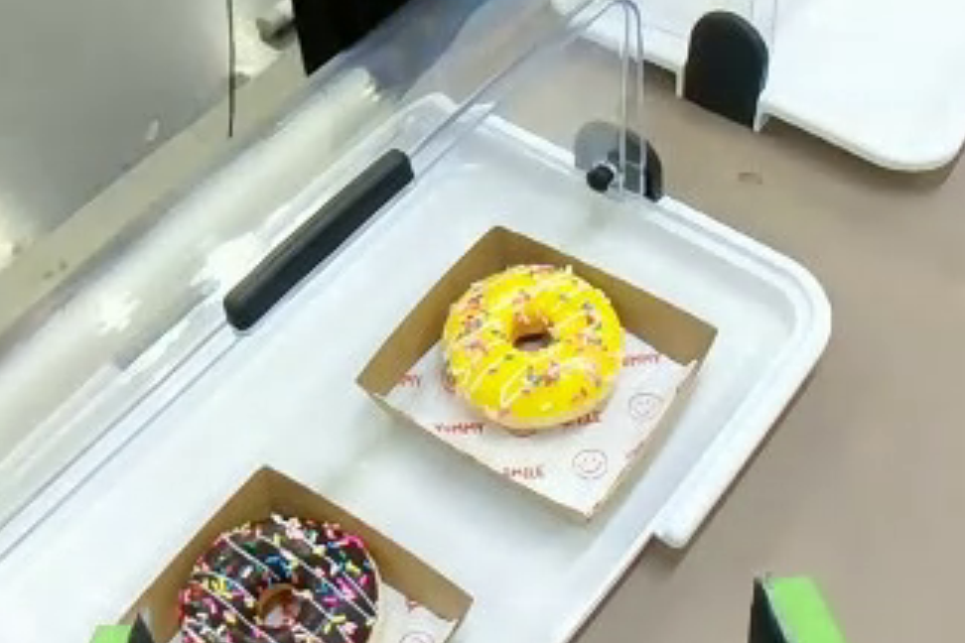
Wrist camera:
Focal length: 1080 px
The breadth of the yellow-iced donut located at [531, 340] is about 0.090 metres.
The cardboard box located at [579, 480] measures 0.144 metres across.
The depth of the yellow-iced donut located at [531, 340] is 0.558 metres.
